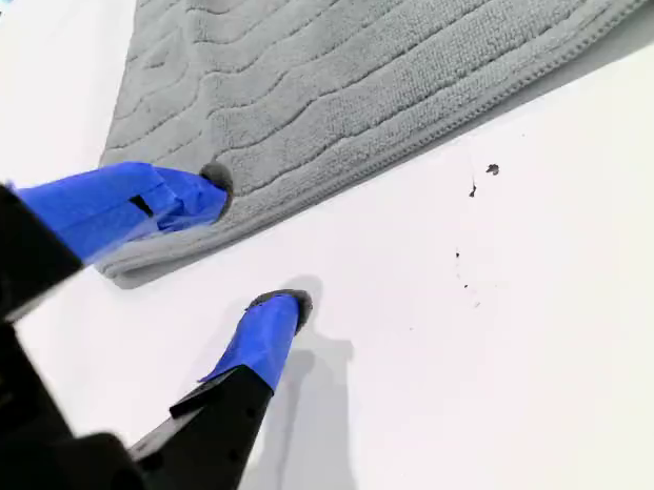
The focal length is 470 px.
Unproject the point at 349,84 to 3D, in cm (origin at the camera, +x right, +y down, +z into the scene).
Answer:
(0.8, -6.0, 17.7)

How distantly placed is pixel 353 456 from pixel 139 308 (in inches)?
5.04

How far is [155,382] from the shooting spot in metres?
0.194

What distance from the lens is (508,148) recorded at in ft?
0.446

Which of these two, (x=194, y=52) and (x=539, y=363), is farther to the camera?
(x=194, y=52)

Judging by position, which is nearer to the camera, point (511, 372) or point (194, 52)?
point (511, 372)

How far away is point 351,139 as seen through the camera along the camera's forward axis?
16.8 cm

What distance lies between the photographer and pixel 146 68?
0.918 ft

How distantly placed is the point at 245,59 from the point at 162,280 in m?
0.108

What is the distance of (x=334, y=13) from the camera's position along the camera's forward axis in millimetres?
194

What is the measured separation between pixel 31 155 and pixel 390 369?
33.8 centimetres

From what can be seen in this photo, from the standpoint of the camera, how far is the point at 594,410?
0.105 metres

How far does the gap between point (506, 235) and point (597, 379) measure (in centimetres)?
4.1

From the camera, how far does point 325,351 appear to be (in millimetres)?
151

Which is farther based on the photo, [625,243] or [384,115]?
[384,115]

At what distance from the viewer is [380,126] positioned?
0.161 metres

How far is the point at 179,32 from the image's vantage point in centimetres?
26.5

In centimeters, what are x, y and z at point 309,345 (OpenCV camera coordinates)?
(-0.6, 3.3, 15.6)

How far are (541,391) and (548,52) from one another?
9.1 centimetres

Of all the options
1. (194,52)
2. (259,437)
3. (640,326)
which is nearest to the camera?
(640,326)

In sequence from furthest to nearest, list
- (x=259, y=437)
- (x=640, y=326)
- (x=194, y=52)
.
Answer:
(x=194, y=52) > (x=259, y=437) > (x=640, y=326)

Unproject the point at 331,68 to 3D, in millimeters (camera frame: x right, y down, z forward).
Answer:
(2, -69, 186)
